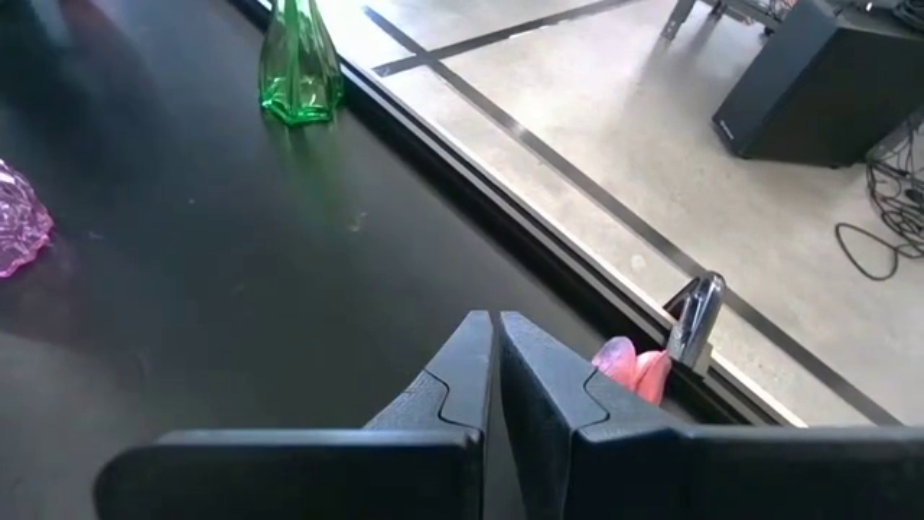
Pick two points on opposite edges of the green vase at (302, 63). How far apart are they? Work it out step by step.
Physical size ≈ 5.6 cm
Edges: (259, 63), (338, 63)
Size in the image = 338 - 259 = 79 px
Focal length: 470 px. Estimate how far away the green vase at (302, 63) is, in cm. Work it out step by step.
Distance = focal length × physical size / size in the image = 470 × 5.6 / 79 = 33.3 cm
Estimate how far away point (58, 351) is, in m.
0.23
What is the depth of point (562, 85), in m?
2.02
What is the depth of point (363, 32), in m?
2.00
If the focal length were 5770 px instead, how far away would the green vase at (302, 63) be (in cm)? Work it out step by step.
Distance = focal length × physical size / size in the image = 5770 × 5.6 / 79 = 409.0 cm
